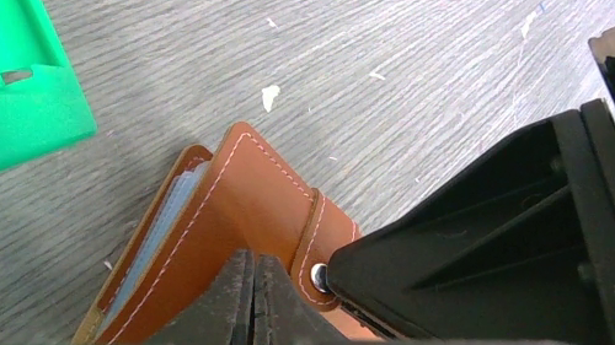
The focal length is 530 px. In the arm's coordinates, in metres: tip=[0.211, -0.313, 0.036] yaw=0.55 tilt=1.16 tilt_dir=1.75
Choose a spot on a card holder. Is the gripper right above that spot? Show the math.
Card holder: at (236, 203)
Where the gripper would land: (251, 264)
Gap right in the image ~ -0.006 m
Gap up in the image ~ 0.018 m
Image right, in the arm's axes = (cos(yaw), sin(yaw)) = (cos(0.55), sin(0.55)) = (0.853, 0.523)
Image up, in the arm's axes = (-sin(yaw), cos(yaw)) = (-0.523, 0.853)
Move = gap right * image right + gap up * image up = -0.006 * (0.853, 0.523) + 0.018 * (-0.523, 0.853) = (-0.015, 0.012) m
Target = tip + move = (0.211, -0.313) + (-0.015, 0.012) = (0.196, -0.301) m
Distance to move = sqrt((-0.015)**2 + 0.012**2) = 0.019 m
Lined up (within 0.02 m)? 0.019 < 0.02, so yes
